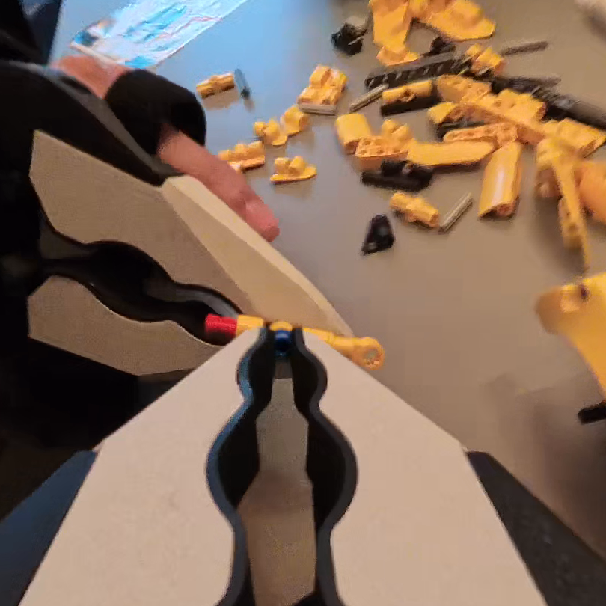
Can you tell me whether pixel (12,4) or the grey table at pixel (464,304) is closer to the camera? Tell me briefly.
The grey table at pixel (464,304) is closest.

Work out how far pixel (287,435) is from the grey table at pixel (464,304). Tell me briefly.
That's roughly 8.8cm.

Camera distance of pixel (379,218)? Tell me briefly.
The depth is 28.3cm.

what's the gap in depth from pixel (287,435) to pixel (277,138)
Tell me briefly.
It's 13.2cm deeper.

Work out how far pixel (60,399) is from the camera's viewpoint. Tell me briefly.
Depth: 23.5cm.

So is pixel (476,132) further from the camera than 20cm, would you say? True or false?
true

